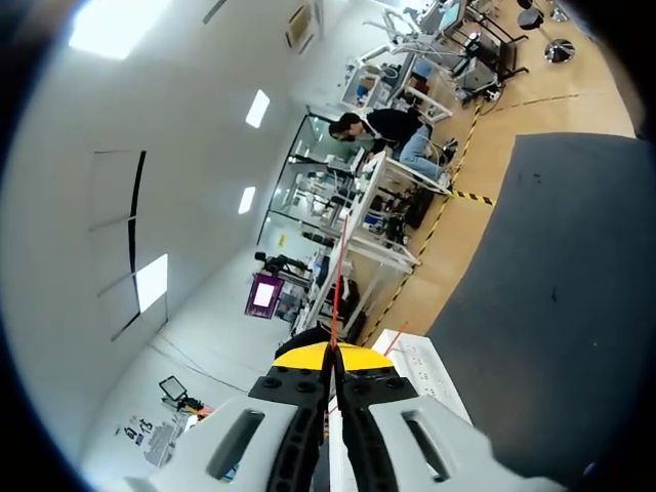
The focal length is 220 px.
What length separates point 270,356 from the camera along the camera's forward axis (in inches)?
109.83

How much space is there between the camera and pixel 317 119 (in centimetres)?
508.0

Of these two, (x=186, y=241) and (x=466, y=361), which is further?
(x=186, y=241)

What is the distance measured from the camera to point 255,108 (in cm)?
274.2

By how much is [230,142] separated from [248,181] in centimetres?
144.0

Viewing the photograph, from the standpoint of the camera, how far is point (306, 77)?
341.2 cm

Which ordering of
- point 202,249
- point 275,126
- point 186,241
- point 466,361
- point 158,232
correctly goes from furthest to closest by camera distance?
point 275,126 → point 202,249 → point 186,241 → point 158,232 → point 466,361

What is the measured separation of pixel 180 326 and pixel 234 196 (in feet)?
8.088

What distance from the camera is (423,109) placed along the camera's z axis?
9.272 ft

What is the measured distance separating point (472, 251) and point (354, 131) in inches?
58.50

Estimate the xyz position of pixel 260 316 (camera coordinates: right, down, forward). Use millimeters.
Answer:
(-902, 813, 2504)

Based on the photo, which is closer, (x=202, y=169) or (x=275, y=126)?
(x=202, y=169)

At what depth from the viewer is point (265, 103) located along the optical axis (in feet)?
9.581

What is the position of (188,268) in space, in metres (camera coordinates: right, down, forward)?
(-2.276, 0.270, 2.836)

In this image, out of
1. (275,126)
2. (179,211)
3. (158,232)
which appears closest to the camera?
(158,232)

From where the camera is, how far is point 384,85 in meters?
3.196

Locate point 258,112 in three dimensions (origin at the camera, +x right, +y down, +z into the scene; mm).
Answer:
(-1229, -2286, 2885)

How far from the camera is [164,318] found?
2.318m

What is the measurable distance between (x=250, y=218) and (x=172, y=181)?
331.9 cm

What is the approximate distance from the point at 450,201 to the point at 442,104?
187.7cm

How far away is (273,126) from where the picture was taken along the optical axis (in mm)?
3765

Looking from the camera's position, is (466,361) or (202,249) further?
(202,249)

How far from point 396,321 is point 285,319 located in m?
1.401
